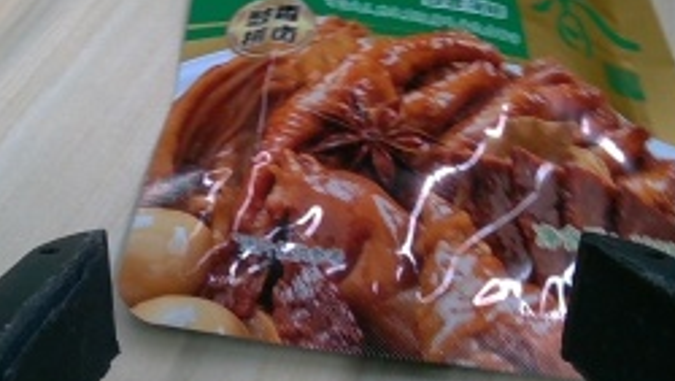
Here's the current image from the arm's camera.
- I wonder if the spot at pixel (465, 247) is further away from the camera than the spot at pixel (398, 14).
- no
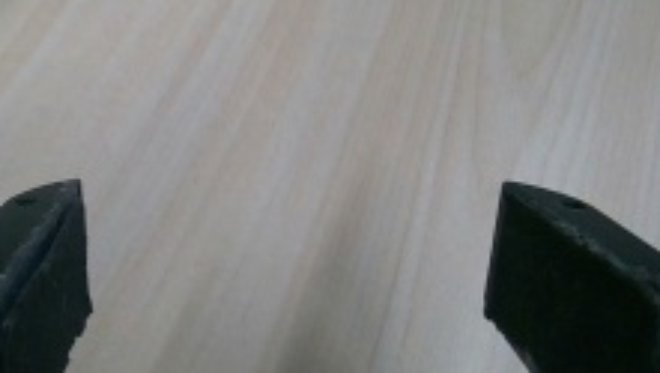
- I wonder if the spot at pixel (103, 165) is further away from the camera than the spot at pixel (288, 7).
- no
